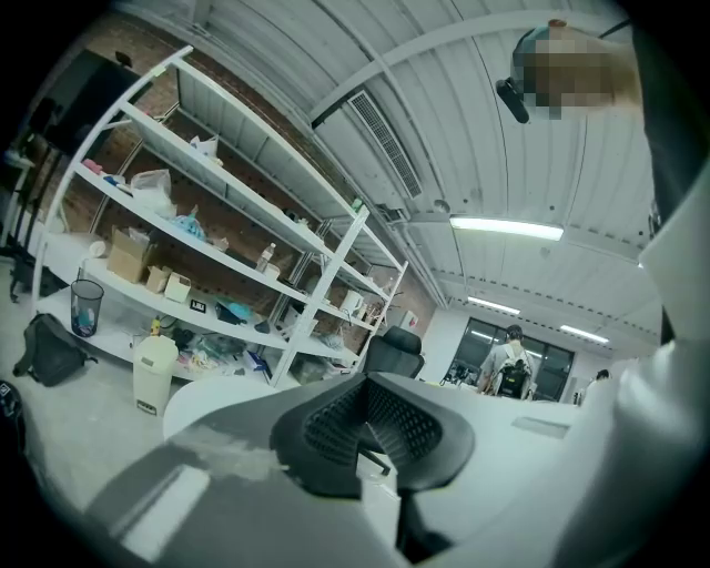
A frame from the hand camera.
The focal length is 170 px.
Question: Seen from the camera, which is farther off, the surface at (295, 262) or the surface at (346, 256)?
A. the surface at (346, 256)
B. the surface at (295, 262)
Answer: A

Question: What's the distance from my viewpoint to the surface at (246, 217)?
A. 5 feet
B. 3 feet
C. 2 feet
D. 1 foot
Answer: A

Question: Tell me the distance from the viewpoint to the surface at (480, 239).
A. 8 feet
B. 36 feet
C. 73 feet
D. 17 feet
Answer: A

